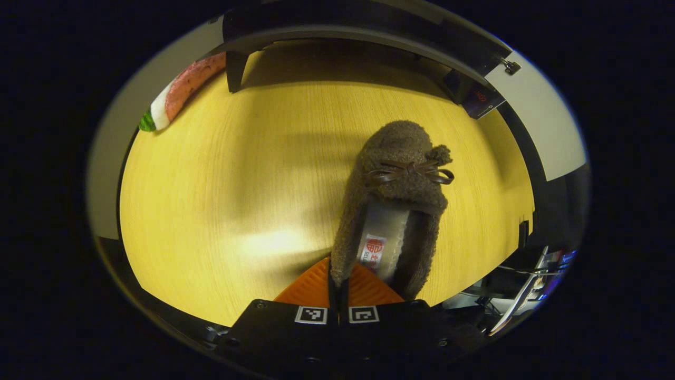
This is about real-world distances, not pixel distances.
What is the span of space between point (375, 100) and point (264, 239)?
254mm

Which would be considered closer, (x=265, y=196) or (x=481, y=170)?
(x=265, y=196)

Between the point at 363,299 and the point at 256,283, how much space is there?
11.5 centimetres

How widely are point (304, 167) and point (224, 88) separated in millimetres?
232

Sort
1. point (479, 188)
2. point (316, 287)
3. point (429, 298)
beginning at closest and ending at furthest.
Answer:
1. point (316, 287)
2. point (429, 298)
3. point (479, 188)

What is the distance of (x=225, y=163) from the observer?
0.512ft

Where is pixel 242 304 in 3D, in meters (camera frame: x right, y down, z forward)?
(-0.103, 0.138, 0.121)

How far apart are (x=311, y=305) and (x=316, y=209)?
102 mm

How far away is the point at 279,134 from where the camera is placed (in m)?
0.175

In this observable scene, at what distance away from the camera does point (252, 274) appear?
13.4 centimetres

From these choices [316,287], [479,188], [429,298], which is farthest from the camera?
[479,188]

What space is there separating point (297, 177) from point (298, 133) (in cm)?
6.0

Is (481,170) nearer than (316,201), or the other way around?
(316,201)

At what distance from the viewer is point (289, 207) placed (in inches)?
6.18

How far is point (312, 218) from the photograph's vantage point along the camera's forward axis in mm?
158

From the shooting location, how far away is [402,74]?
0.256 metres

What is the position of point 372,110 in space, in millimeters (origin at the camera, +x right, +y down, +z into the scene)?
(48, -131, 207)

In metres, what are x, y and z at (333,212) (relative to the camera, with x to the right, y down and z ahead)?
(-0.004, 0.022, 0.162)

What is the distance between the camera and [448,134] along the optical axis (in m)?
0.225

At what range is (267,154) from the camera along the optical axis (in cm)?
16.6

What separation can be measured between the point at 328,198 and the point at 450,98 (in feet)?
1.269

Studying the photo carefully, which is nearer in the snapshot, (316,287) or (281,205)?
(316,287)

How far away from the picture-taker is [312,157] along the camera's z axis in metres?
0.174
